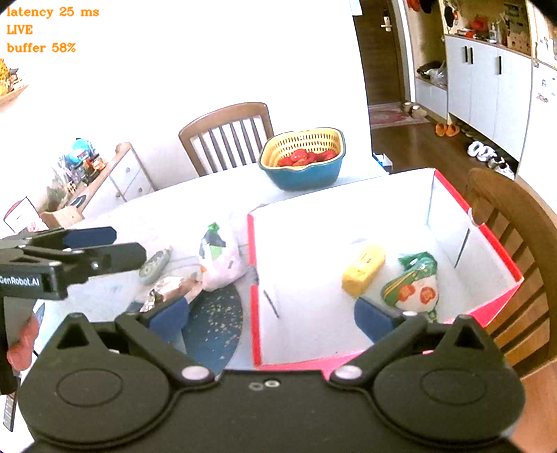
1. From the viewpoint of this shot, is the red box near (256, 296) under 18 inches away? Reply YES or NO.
YES
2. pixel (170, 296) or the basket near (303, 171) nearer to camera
pixel (170, 296)
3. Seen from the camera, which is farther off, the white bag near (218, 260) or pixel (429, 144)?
pixel (429, 144)
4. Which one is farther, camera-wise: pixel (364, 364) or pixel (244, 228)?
pixel (244, 228)
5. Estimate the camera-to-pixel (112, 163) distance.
roughly 43 inches
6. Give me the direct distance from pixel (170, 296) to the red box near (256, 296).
roughly 7 inches
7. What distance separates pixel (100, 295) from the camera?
roughly 19 inches
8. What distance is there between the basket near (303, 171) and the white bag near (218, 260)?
roughly 9 inches
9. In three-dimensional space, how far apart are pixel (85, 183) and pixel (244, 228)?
roughly 41 inches
